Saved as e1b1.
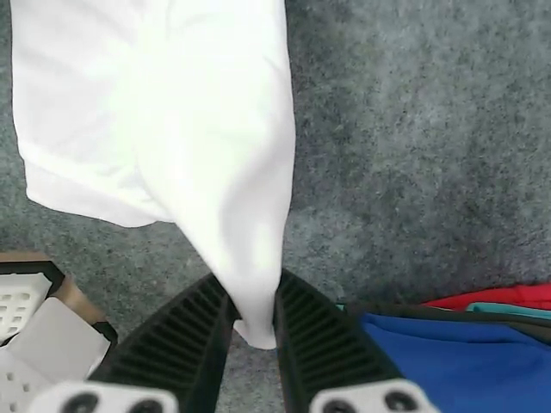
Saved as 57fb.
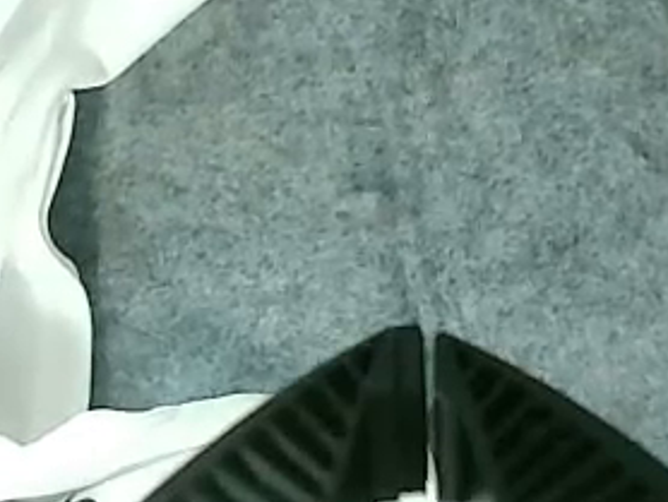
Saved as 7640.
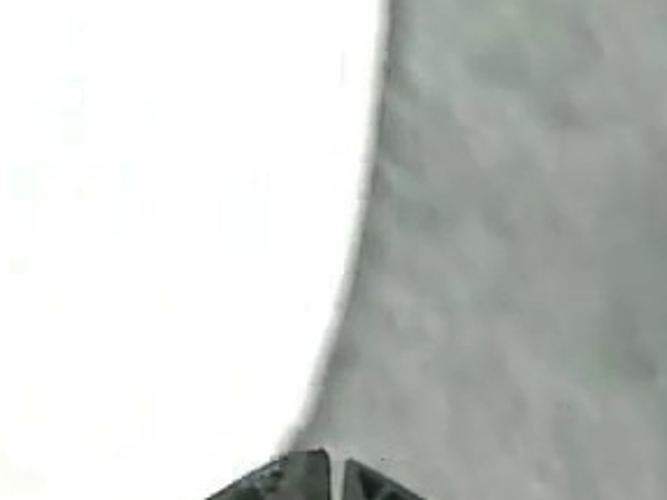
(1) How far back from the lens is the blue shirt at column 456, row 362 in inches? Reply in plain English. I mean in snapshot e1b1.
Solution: It's 8.1 inches away.
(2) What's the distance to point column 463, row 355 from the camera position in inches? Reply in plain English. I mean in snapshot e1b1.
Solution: Estimated at 8.1 inches.
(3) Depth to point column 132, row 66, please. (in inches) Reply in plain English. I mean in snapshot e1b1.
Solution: Approximately 6.7 inches.
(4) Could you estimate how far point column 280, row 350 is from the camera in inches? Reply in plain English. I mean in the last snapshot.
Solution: Its depth is about 8.1 inches.
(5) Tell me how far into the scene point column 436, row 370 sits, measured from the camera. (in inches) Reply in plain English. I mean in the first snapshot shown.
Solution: Approximately 8.1 inches.
